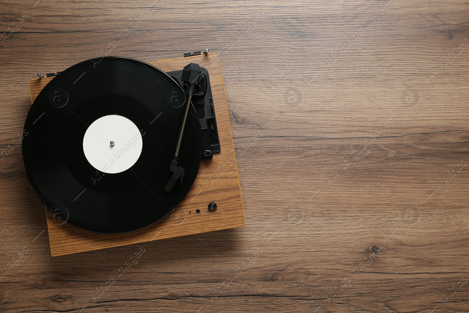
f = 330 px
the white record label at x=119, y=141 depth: 57 cm
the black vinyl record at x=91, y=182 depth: 55 cm
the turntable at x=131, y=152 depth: 57 cm
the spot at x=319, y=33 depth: 70 cm
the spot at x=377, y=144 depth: 70 cm
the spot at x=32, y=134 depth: 56 cm
